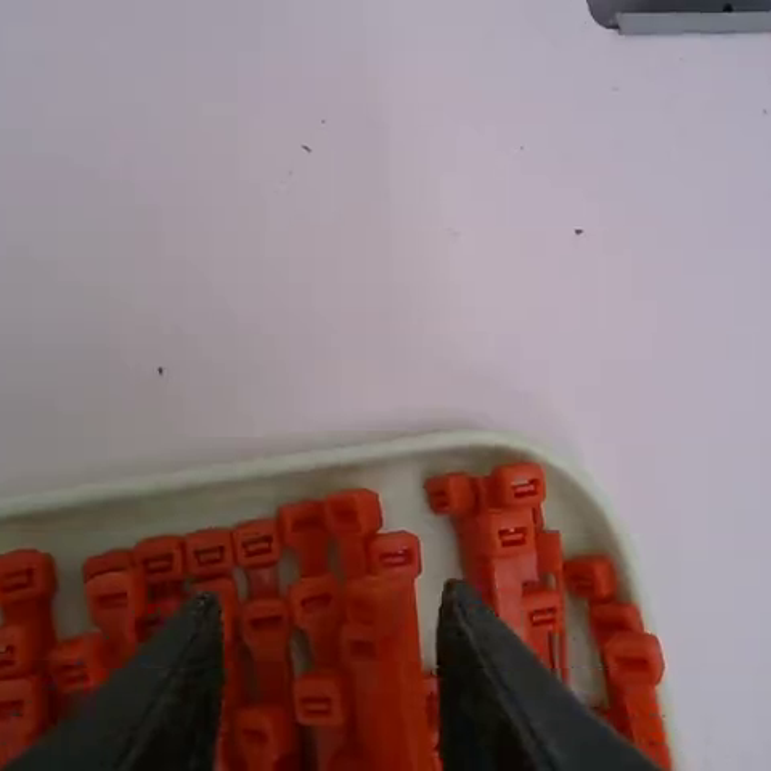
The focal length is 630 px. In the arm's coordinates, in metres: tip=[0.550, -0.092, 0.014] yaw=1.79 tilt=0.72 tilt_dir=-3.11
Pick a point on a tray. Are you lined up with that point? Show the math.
Tray: pixel (203, 479)
Going straight down, the gripper lands at: (312, 605)
Error right in the picture ≈ -0.021 m
Error up in the picture ≈ 0.023 m
Picture right, in the arm's axes = (cos(yaw), sin(yaw)) = (cos(1.79), sin(1.79)) = (-0.217, 0.976)
Picture up, in the arm's axes = (-sin(yaw), cos(yaw)) = (-0.976, -0.217)
Move = error right * picture right + error up * picture up = -0.021 * (-0.217, 0.976) + 0.023 * (-0.976, -0.217) = (-0.018, -0.025) m
New position = tip + move = (0.550, -0.092) + (-0.018, -0.025) = (0.532, -0.117) m
Length of the move = sqrt((-0.018)^2 + (-0.025)^2) = 0.031 m
Lined up (within 0.02 m)? 0.031 >= 0.02, so no
